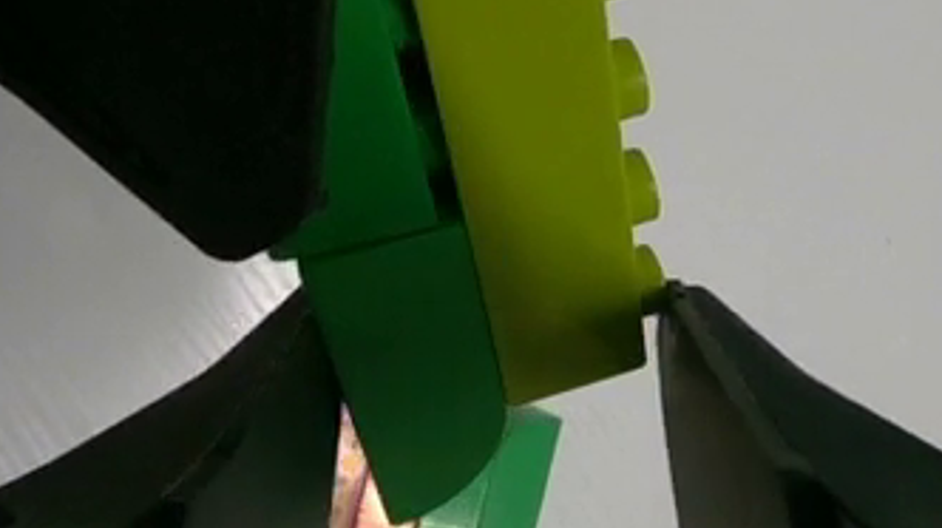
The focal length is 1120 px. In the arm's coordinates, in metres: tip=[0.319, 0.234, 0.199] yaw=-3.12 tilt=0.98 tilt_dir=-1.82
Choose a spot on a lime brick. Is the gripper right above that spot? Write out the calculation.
Lime brick: at (514, 103)
Going straight down, the gripper lands at: (501, 306)
Gap right in the picture ≈ -0.011 m
Gap up in the picture ≈ 0.023 m
Picture right, in the arm's axes = (cos(yaw), sin(yaw)) = (cos(-3.12), sin(-3.12)) = (-1.000, -0.022)
Picture up, in the arm's axes = (-sin(yaw), cos(yaw)) = (0.022, -1.000)
Move = gap right × picture right + gap up × picture up = -0.011 × (-1.000, -0.022) + 0.023 × (0.022, -1.000) = (0.012, -0.023) m
Target = tip + move = (0.319, 0.234) + (0.012, -0.023) = (0.331, 0.211) m
Length of the move = √(0.012² + (-0.023)²) = 0.026 m
Lined up (within 0.02 m)? 0.026 ≥ 0.02, so no
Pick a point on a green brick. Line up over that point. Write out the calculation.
Green brick: at (401, 356)
Going straight down, the gripper lands at: (501, 306)
Gap right in the picture ≈ -0.017 m
Gap up in the picture ≈ -0.005 m
Picture right, in the arm's axes = (cos(yaw), sin(yaw)) = (cos(-3.12), sin(-3.12)) = (-1.000, -0.022)
Picture up, in the arm's axes = (-sin(yaw), cos(yaw)) = (0.022, -1.000)
Move = gap right × picture right + gap up × picture up = -0.017 × (-1.000, -0.022) + (-0.005) × (0.022, -1.000) = (0.017, 0.005) m
Target = tip + move = (0.319, 0.234) + (0.017, 0.005) = (0.336, 0.239) m
Length of the move = √(0.017² + 0.005²) = 0.018 m
Already lined up (within 0.02 m)? 0.018 < 0.02, so yes
